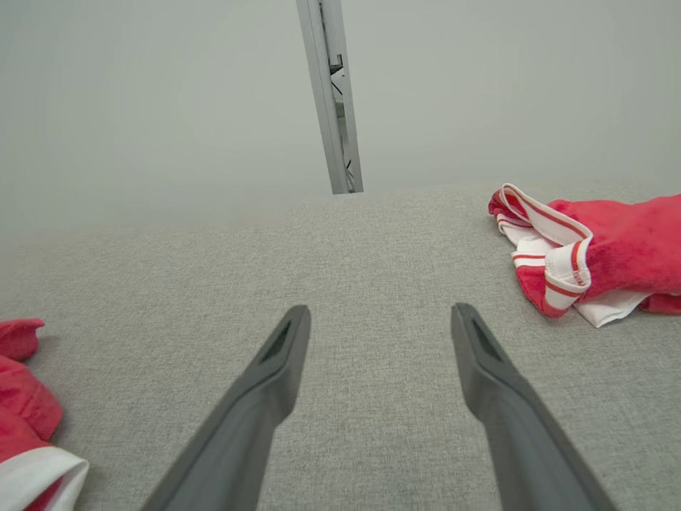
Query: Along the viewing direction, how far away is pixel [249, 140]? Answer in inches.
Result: Approx. 27.7 in
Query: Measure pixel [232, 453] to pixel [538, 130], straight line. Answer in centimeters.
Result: Approx. 74.5 cm
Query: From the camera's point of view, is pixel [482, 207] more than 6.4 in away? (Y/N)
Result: Y
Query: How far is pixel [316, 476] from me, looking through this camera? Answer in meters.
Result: Approx. 0.159 m
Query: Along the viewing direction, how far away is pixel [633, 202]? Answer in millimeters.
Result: Approx. 323 mm
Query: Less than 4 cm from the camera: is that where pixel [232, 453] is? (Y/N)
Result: N
